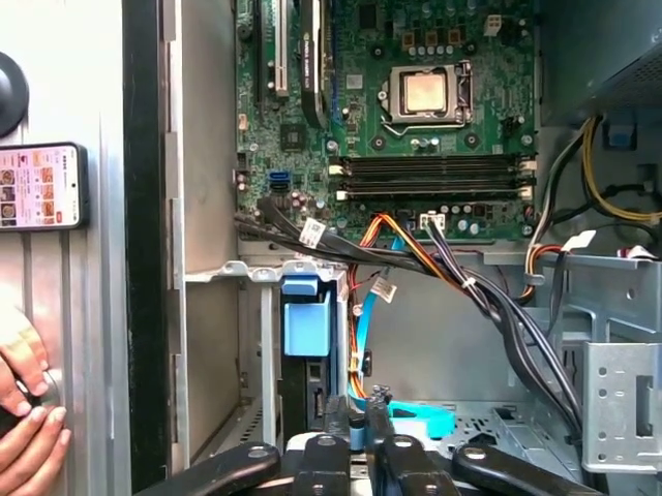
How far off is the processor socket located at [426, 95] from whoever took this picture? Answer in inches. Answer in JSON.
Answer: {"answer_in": 12.8}
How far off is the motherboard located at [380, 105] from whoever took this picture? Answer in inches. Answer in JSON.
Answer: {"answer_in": 13.2}
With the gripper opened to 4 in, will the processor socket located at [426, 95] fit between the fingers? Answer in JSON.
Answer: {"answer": true}
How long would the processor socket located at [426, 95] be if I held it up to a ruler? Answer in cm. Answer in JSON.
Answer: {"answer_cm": 7.4}
